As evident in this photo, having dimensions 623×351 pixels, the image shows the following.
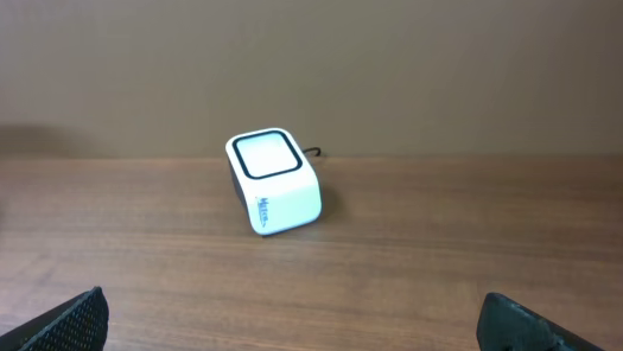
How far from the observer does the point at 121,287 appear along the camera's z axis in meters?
0.386

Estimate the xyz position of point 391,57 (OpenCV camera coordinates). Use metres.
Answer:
(0.114, -0.169, 0.555)

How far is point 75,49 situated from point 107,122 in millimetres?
132

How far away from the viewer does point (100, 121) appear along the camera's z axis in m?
0.678

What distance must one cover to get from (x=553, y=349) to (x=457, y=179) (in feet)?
1.628

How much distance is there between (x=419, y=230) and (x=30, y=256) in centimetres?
46.2

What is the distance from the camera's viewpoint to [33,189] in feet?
2.015

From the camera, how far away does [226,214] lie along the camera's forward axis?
503 millimetres

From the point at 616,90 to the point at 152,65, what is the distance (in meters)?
0.680

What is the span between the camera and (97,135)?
694mm

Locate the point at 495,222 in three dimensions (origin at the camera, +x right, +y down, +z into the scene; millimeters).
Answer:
(208, 53, 446)

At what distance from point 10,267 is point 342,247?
38.5 cm

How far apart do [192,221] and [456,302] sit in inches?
12.68

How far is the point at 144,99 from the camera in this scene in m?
0.644

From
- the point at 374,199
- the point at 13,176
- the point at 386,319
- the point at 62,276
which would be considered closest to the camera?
the point at 386,319

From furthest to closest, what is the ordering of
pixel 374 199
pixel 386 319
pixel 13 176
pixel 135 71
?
pixel 13 176 → pixel 135 71 → pixel 374 199 → pixel 386 319

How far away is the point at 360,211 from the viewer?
48.6 centimetres

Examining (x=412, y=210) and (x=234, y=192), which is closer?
(x=412, y=210)

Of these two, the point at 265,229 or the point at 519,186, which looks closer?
the point at 265,229

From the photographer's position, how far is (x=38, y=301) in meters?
0.375

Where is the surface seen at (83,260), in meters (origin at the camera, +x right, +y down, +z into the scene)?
(-0.263, 0.098, 0.432)

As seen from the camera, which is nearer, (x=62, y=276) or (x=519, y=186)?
(x=62, y=276)

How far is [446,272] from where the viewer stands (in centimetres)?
37.9
